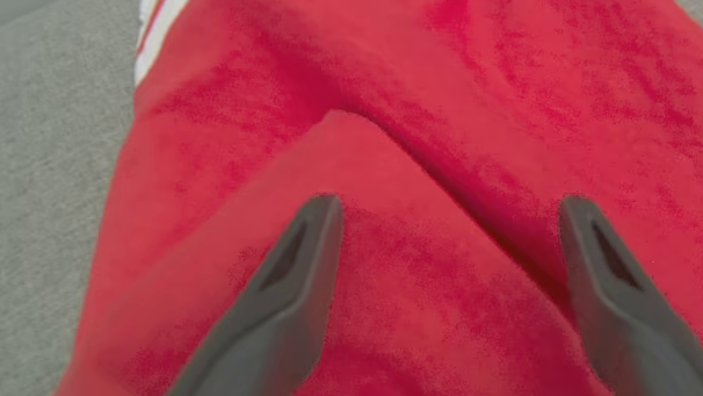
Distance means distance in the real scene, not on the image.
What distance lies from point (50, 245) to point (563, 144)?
12.8 centimetres

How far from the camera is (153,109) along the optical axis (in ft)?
0.506

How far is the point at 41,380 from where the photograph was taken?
13.9 centimetres

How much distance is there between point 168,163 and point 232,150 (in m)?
0.015

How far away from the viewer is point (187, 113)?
154 mm

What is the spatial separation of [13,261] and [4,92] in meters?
0.058

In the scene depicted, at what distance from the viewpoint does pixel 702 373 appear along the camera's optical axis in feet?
0.197

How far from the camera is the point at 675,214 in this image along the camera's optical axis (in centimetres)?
12.3

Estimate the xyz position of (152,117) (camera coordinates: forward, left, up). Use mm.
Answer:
(154, 49, 20)

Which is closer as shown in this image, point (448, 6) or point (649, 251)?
point (649, 251)

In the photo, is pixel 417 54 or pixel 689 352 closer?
pixel 689 352

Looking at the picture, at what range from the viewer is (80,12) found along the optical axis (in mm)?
196

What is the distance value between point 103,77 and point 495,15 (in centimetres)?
11.4

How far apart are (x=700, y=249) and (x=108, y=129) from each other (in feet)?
0.506

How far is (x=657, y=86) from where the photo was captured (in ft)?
0.440

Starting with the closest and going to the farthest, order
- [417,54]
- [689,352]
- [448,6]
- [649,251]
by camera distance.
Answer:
[689,352] < [649,251] < [417,54] < [448,6]

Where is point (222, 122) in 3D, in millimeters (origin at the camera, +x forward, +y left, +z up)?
(152, 32, 19)

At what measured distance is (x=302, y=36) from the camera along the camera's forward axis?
5.73 inches

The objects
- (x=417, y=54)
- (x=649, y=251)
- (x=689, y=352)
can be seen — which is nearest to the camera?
(x=689, y=352)

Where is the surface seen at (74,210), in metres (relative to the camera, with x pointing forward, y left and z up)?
(0.156, 0.068, -0.003)

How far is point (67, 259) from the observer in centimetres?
15.1

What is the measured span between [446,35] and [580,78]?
0.129 feet

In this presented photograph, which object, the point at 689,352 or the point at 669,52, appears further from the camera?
the point at 669,52
